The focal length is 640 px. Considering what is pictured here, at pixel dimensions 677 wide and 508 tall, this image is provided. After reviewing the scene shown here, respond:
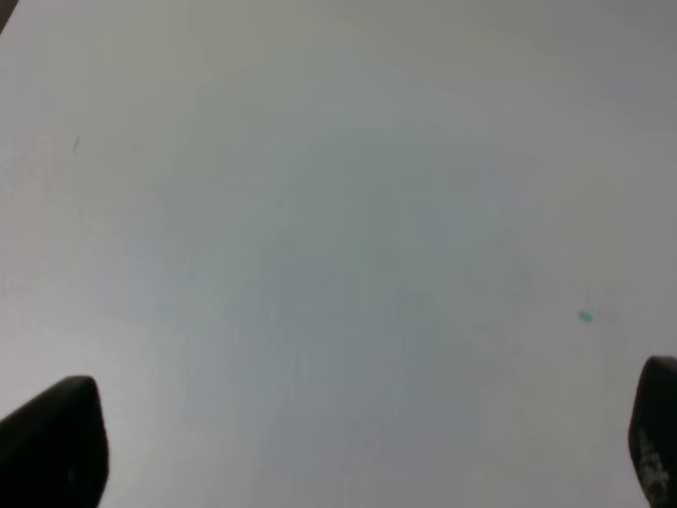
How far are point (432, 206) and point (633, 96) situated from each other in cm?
17.2

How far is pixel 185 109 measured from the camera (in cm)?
36.1

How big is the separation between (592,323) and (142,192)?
23.9 cm

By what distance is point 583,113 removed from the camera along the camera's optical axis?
40.5 cm

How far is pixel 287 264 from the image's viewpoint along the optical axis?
12.65 inches

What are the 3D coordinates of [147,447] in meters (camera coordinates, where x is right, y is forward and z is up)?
(-0.078, 0.269, -0.081)

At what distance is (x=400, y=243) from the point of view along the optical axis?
337 mm

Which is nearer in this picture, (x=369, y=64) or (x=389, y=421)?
(x=389, y=421)

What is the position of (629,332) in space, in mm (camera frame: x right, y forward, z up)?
(149, 331, -42)

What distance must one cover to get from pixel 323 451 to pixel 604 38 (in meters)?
0.342

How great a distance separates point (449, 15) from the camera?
43.3 cm

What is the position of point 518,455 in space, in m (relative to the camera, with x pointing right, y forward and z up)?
(0.082, 0.290, -0.092)

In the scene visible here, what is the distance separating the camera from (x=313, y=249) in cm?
32.8

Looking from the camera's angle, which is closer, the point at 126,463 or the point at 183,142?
the point at 126,463

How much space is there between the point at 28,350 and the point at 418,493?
0.587 ft

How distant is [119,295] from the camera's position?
300mm

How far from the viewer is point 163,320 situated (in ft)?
0.976

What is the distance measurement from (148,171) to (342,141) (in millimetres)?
107

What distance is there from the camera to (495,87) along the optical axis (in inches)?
15.96

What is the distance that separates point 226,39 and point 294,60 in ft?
0.140
